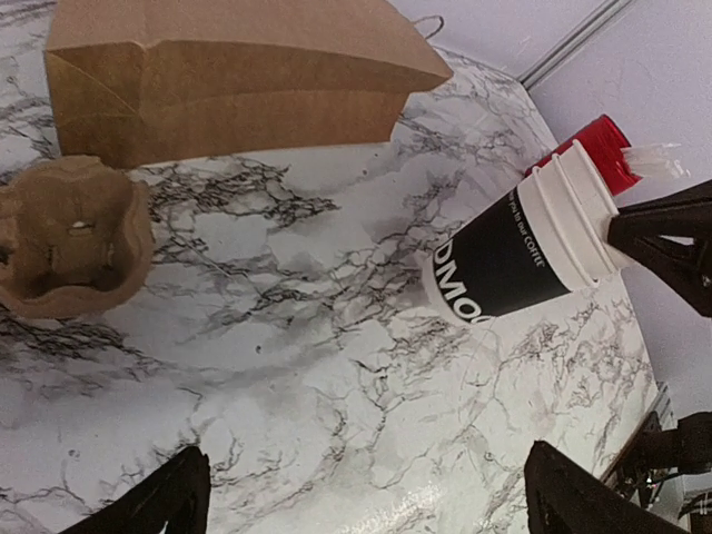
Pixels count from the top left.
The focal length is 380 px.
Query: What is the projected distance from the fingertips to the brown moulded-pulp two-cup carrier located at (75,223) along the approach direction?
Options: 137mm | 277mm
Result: 137mm
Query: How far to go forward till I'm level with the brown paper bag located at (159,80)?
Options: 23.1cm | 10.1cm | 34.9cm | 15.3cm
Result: 15.3cm
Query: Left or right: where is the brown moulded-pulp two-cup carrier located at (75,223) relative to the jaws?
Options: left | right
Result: left
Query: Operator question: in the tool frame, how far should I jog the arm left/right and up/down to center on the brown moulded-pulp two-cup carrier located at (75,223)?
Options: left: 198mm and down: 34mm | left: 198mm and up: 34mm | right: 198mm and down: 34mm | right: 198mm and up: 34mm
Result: left: 198mm and up: 34mm
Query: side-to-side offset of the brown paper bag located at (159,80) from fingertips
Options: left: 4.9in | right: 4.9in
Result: left: 4.9in
